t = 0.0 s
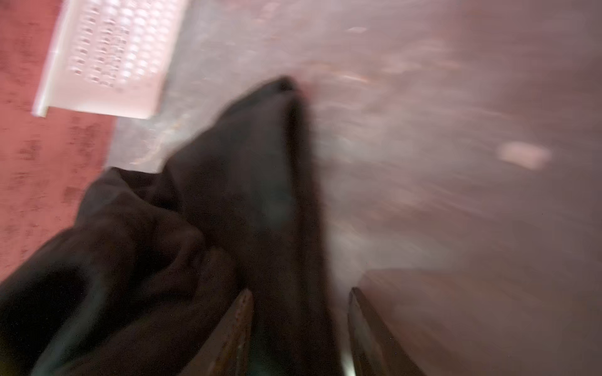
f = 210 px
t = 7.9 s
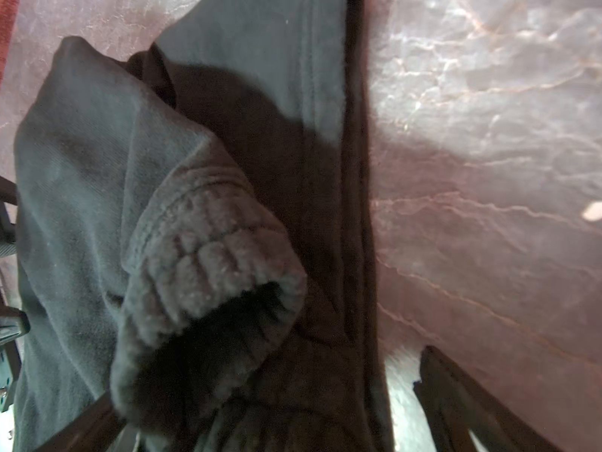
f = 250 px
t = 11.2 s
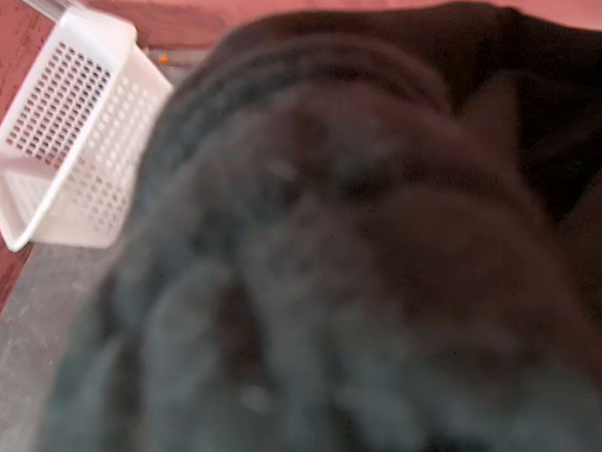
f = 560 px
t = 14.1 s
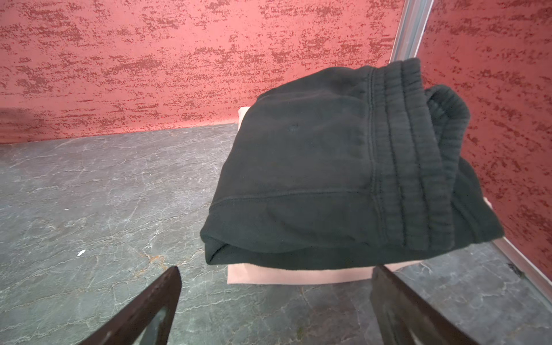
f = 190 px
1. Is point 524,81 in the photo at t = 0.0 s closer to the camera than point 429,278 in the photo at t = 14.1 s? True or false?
true
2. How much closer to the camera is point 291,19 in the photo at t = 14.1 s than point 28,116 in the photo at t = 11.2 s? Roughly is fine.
21 in
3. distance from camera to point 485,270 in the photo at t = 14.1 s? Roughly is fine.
7 in
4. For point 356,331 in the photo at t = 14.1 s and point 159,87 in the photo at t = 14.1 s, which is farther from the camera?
point 159,87 in the photo at t = 14.1 s
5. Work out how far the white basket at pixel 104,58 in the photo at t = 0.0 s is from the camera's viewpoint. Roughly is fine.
10 in
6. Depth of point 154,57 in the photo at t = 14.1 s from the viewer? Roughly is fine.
15 in
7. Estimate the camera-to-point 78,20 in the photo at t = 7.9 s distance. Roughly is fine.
10 in
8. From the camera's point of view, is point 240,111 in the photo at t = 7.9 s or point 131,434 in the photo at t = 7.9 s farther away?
point 240,111 in the photo at t = 7.9 s
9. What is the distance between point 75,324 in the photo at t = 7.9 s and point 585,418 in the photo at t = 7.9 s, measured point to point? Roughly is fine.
8 in
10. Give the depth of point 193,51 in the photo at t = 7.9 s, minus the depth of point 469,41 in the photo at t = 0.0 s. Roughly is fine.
2 in
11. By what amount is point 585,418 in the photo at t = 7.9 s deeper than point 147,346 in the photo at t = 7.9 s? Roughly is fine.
1 in
